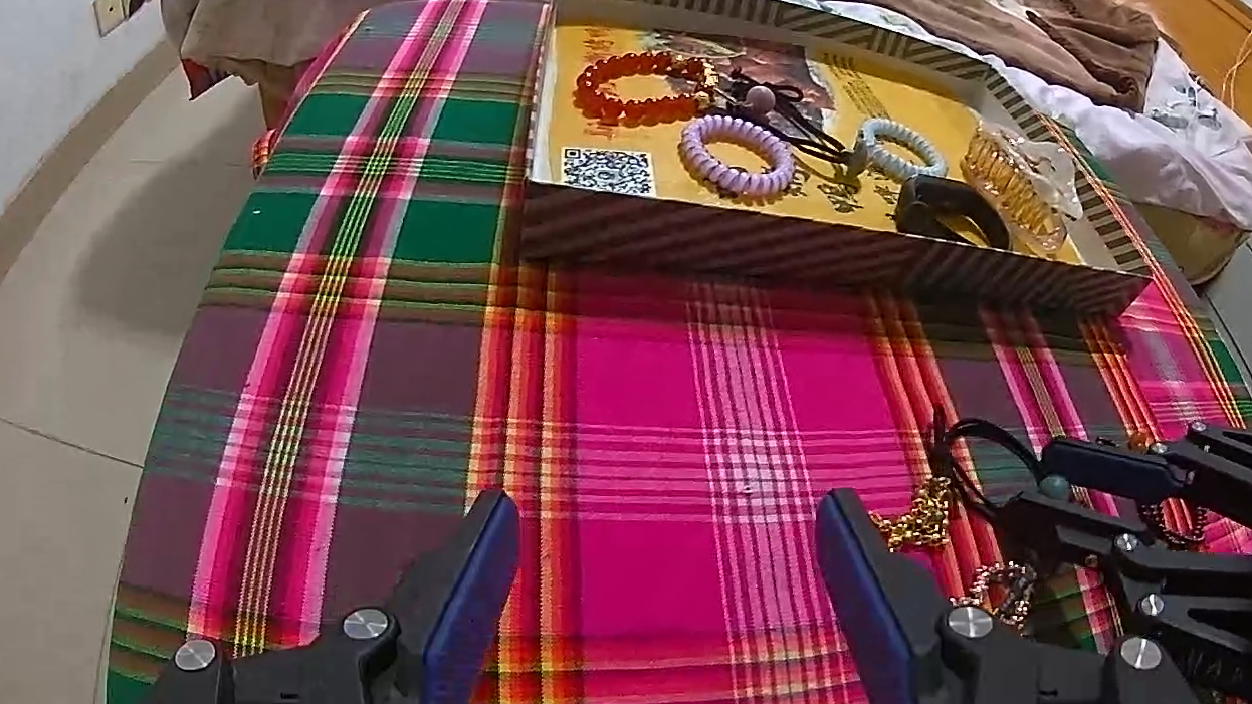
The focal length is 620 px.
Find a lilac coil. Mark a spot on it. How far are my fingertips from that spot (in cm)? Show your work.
Where the fingertips would meet: at (671, 500), depth ≈ 13.1 cm
Lilac coil: at (698, 133), depth ≈ 27.5 cm
Ahead = object depth − fingertip depth = 27.5 − 13.1 = 14.4 cm
Right of the fingertips ≈ 1.2 cm
Down from the fingertips ≈ -13.0 cm
Distance = √(ahead² + right² + down²) = √(14.4² + 1.2² + (-13.0)²) = 19.4 cm
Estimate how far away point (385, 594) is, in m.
0.136
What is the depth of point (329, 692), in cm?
5.9
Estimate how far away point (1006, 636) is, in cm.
7.0
